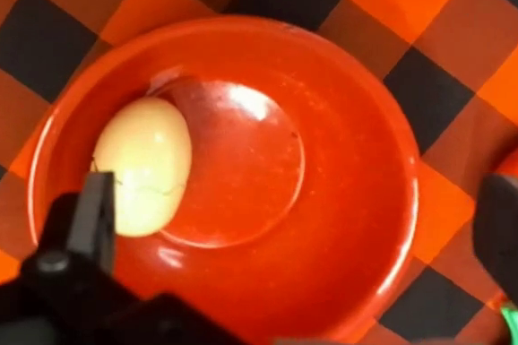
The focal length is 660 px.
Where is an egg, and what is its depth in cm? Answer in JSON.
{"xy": [148, 157], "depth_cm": 28.7}
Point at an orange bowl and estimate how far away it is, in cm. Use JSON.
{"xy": [346, 157], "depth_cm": 30.5}
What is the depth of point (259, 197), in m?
0.33
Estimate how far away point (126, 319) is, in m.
0.09
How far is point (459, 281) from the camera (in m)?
0.34
